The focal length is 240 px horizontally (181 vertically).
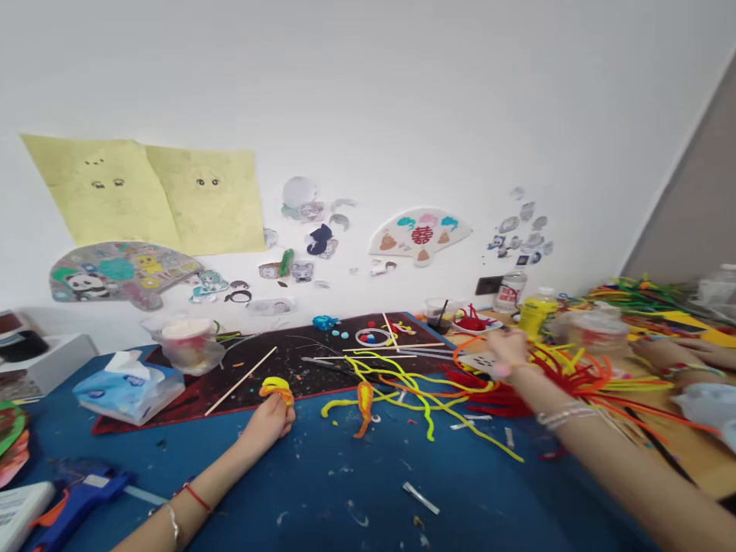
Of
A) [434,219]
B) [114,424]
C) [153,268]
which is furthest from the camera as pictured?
[434,219]

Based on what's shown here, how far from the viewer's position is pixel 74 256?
414mm

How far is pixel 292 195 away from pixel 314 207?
6.6cm

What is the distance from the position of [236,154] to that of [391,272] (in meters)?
0.563

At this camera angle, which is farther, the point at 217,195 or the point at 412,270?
the point at 412,270

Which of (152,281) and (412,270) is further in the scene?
(412,270)

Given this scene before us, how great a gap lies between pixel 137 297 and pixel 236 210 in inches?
15.23

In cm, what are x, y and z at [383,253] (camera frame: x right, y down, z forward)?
(3.8, -8.7, 73.6)

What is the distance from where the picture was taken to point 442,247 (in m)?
0.819

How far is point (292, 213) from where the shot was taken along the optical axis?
0.583m

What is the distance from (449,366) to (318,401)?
290 mm

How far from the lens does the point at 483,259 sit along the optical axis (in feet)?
3.004

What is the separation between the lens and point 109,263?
0.449 metres

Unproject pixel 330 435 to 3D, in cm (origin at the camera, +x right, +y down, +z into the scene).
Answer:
(-5.8, 31.7, 35.1)

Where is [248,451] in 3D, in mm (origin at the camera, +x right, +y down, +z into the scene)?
(-148, 290, 268)

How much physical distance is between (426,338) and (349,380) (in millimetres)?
277

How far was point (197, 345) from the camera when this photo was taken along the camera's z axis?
41.2 centimetres

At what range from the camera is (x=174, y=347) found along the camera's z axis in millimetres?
400

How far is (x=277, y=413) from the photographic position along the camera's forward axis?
0.318 meters

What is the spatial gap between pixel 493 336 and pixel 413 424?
236mm

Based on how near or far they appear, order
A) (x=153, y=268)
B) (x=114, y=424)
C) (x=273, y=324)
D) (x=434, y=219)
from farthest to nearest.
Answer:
(x=434, y=219), (x=273, y=324), (x=153, y=268), (x=114, y=424)

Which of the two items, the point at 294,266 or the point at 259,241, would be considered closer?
the point at 259,241

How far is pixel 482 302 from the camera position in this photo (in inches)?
39.03
